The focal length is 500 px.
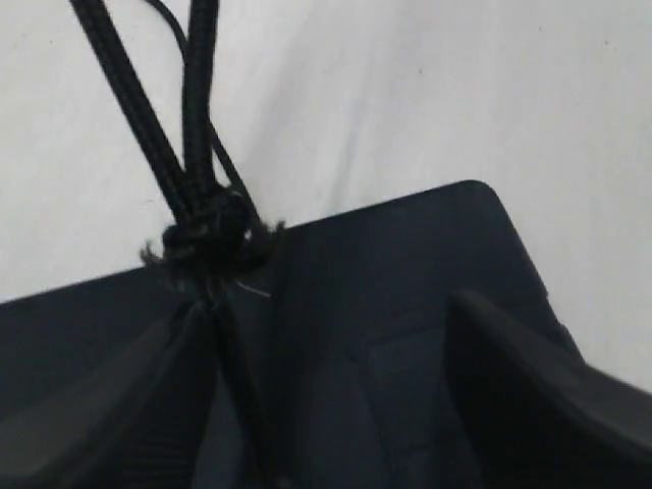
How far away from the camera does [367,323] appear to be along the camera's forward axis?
0.654 feet

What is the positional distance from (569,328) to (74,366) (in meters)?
0.23

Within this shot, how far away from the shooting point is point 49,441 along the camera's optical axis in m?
0.06

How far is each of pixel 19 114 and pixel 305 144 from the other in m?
0.20

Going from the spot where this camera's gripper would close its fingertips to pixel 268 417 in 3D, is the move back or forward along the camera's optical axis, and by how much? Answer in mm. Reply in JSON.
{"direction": "forward", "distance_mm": 66}

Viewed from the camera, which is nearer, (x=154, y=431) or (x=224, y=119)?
(x=154, y=431)

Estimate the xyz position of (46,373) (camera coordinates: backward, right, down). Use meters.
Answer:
(-0.195, -0.107, 0.058)

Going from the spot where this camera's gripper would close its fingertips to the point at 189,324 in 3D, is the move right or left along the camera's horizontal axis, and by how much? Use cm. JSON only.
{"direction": "left", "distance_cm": 2.9}

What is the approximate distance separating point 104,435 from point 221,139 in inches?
10.95

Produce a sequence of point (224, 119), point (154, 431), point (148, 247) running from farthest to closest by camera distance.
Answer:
point (224, 119), point (148, 247), point (154, 431)

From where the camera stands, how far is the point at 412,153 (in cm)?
31.6

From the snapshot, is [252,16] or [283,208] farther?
[252,16]

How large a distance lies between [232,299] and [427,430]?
0.09 m

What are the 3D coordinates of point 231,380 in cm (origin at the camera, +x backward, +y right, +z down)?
(-19.0, -3.5, 6.0)

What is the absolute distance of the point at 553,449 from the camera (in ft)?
0.22

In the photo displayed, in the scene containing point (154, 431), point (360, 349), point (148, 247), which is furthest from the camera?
point (148, 247)

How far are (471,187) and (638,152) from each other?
151 millimetres

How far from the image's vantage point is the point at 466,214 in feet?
0.72

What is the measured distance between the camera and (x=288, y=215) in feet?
0.98

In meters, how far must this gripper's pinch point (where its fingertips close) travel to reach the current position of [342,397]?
0.08

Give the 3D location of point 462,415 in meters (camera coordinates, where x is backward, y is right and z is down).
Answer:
(-0.107, 0.029, 0.041)

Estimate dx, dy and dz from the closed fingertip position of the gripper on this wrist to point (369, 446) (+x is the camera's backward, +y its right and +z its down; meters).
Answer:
(-0.061, 0.014, 0.049)

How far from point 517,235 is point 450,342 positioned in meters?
0.11

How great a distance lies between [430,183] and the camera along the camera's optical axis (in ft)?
1.00

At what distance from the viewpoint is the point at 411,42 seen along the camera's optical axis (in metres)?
0.36

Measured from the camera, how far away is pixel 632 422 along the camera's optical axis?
0.203ft

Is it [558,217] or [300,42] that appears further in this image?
[300,42]
